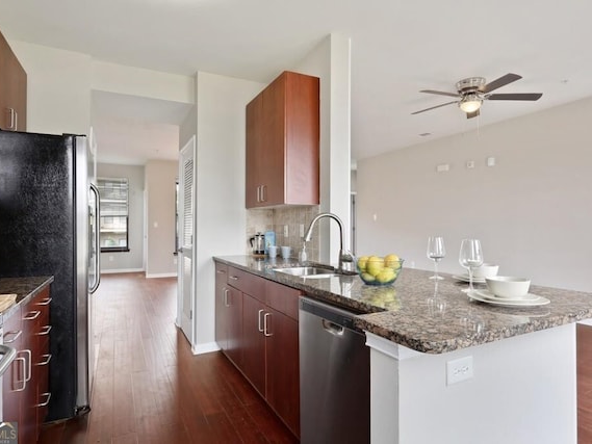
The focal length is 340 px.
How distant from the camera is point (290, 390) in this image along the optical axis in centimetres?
192

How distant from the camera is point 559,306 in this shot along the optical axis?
1325 millimetres

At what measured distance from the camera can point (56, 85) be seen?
286 centimetres

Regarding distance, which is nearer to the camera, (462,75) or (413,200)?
(462,75)

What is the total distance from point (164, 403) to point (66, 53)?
300 centimetres

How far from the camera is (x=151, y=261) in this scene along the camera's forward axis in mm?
7983

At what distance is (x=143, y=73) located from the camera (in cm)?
336

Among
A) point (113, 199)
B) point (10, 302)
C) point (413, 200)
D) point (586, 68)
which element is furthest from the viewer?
point (113, 199)

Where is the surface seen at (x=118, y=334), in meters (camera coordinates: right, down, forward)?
(-2.03, 1.28, 3.82)

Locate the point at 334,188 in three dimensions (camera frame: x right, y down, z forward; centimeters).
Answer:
(30, -26, 268)

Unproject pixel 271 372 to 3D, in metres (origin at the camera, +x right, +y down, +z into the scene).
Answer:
(-0.16, 0.95, 2.16)

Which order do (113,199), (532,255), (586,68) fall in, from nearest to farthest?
(586,68), (532,255), (113,199)

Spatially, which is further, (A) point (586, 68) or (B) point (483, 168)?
(B) point (483, 168)

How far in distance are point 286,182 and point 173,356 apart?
78.2 inches

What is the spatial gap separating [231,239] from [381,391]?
264 centimetres

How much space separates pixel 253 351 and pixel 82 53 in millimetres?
2951

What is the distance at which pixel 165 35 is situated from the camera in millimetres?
2752

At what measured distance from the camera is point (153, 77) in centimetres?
342

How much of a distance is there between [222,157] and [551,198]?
170 inches

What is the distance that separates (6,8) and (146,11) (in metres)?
0.96

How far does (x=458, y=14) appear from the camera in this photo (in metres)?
2.54

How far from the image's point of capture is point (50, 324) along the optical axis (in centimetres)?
203

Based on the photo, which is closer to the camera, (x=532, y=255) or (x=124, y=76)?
(x=124, y=76)
